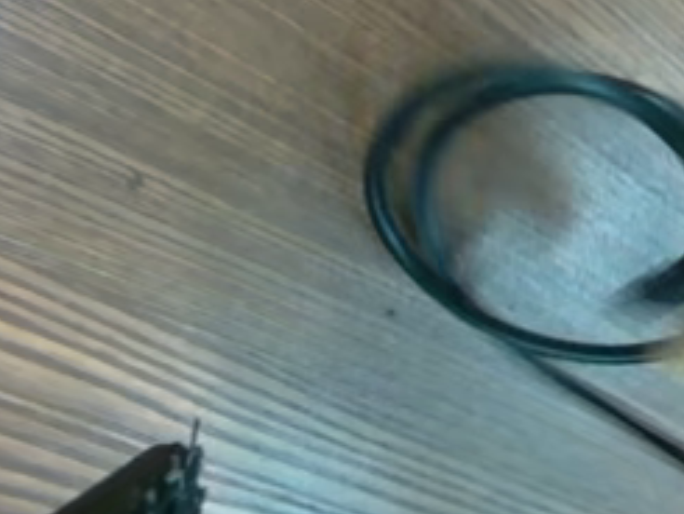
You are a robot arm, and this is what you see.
Input: Say the depth of the coil near column 551, row 210.
[1] 27.5 centimeters
[2] 6.6 centimeters
[3] 13.5 centimeters
[4] 55.9 centimeters
Output: [1]
Input: What depth would a depth sensor at the camera report for the spot at pixel column 322, row 261?
[1] 3.4 centimeters
[2] 6.8 centimeters
[3] 26.1 centimeters
[4] 13.3 centimeters
Output: [3]
Input: Depth reading at the spot at pixel column 448, row 110?
[1] 43.1 centimeters
[2] 25.0 centimeters
[3] 74.5 centimeters
[4] 14.5 centimeters
Output: [2]
Input: So is the spot at pixel column 51, row 174 further from the camera than 50 centimeters, would you say?
[1] No
[2] Yes
Output: [1]
Input: How far is the spot at pixel column 43, row 487 from where the picture was taken?
[1] 27.1 centimeters
[2] 13.8 centimeters
Output: [1]
